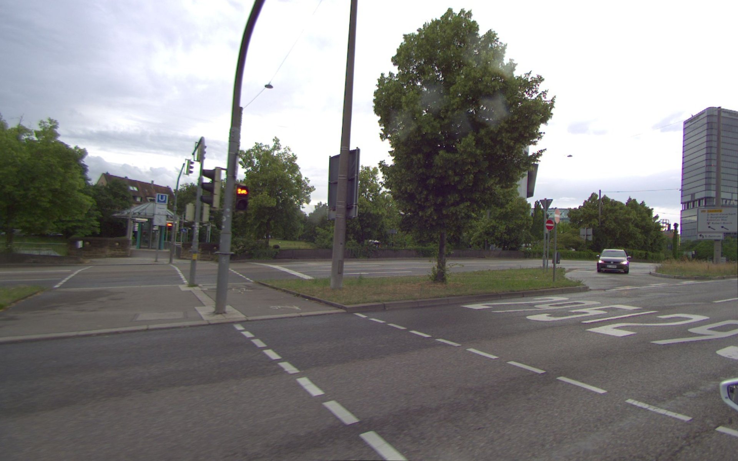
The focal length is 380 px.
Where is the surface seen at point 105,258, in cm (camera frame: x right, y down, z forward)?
(-1906, 172, 2709)

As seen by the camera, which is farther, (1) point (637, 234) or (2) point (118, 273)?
(1) point (637, 234)

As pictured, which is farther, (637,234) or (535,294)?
(637,234)

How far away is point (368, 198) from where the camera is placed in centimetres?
3586

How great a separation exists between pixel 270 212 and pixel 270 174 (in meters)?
3.64

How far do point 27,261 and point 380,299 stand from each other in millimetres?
24525

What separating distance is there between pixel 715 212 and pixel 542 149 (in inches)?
1034

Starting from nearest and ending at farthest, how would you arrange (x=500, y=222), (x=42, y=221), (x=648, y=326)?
(x=648, y=326)
(x=42, y=221)
(x=500, y=222)

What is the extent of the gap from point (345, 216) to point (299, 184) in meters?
20.5

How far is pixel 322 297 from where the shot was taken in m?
10.0

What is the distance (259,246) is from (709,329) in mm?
28349

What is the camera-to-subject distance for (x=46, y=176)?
2330cm

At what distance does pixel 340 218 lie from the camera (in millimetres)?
12530

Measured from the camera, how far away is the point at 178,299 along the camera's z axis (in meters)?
10.0

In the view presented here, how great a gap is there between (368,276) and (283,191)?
1600 cm

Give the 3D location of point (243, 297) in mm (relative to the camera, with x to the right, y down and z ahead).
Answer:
(-3566, 1730, 10539)

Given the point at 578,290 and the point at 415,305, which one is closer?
the point at 415,305

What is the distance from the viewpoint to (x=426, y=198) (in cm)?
1255

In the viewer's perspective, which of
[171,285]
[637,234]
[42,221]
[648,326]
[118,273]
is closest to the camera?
[648,326]

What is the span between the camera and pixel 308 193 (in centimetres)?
3225

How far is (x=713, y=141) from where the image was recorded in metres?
28.5

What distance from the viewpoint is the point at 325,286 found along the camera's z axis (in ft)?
41.7

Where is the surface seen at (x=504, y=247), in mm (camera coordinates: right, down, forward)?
(15718, 1686, 44803)
